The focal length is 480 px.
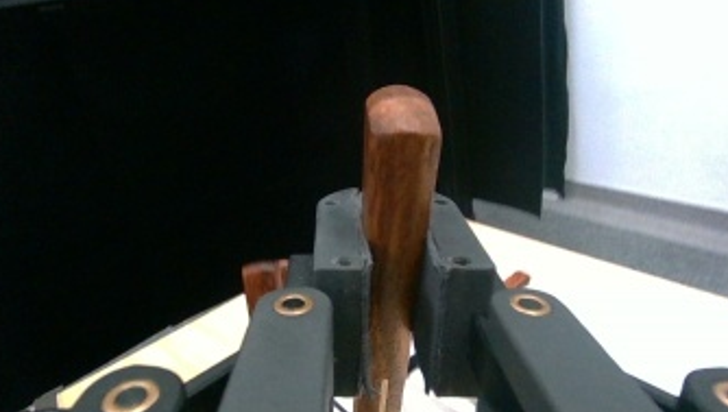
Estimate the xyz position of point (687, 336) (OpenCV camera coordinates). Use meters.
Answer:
(0.257, 0.104, 0.388)

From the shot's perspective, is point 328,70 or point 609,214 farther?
point 609,214

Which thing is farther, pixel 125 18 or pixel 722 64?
pixel 722 64

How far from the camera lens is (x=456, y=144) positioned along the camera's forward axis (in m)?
1.63

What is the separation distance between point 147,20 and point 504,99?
1024mm

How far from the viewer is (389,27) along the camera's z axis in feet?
4.59

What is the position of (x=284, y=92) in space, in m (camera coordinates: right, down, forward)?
(-0.208, -0.296, 1.224)

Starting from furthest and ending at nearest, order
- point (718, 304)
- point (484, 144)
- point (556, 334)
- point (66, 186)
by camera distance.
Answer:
1. point (484, 144)
2. point (66, 186)
3. point (718, 304)
4. point (556, 334)

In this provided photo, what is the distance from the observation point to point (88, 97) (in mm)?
927

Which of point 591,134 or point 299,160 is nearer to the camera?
point 299,160

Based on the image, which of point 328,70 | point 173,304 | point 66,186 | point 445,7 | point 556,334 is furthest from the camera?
point 445,7

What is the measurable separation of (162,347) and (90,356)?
0.68 m

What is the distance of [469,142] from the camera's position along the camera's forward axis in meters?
1.63

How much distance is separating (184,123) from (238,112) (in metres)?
0.14

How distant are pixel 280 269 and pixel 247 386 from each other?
155mm

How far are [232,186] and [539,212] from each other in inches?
38.35

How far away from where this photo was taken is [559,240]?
177.0 cm

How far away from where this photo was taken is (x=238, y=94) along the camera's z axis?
3.740ft

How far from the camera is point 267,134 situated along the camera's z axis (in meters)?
1.22

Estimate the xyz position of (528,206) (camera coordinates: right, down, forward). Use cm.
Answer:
(53.4, -0.1, 157.0)

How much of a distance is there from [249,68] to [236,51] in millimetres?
52

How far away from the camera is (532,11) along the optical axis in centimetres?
131.2

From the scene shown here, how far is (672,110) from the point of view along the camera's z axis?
163.1cm
